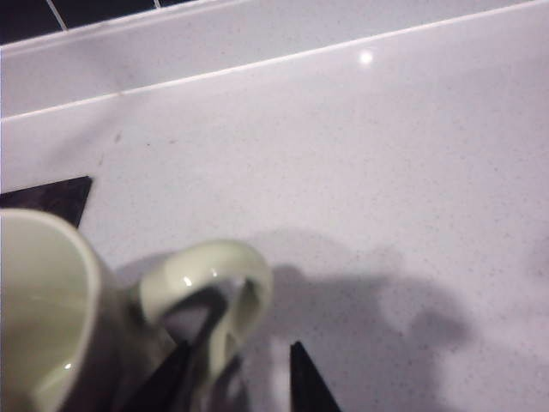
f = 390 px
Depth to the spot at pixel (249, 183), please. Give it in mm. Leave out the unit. 239
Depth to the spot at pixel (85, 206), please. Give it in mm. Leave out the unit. 251
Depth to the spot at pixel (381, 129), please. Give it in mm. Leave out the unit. 252
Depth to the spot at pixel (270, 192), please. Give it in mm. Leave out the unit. 231
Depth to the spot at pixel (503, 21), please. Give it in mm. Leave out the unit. 315
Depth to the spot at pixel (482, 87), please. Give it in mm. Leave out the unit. 263
